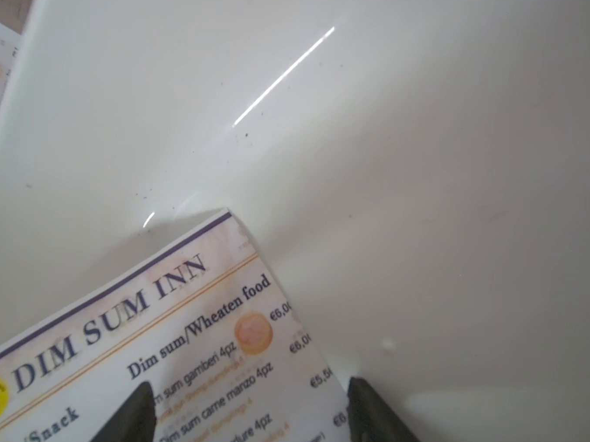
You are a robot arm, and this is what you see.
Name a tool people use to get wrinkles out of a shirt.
An iron

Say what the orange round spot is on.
The orange round spot is on the printed menu.

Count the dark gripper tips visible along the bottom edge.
Two

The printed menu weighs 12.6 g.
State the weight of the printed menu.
12.6 g

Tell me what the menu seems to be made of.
It seems to be made of paper or thin card.

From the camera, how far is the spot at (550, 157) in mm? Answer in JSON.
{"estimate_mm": 74}

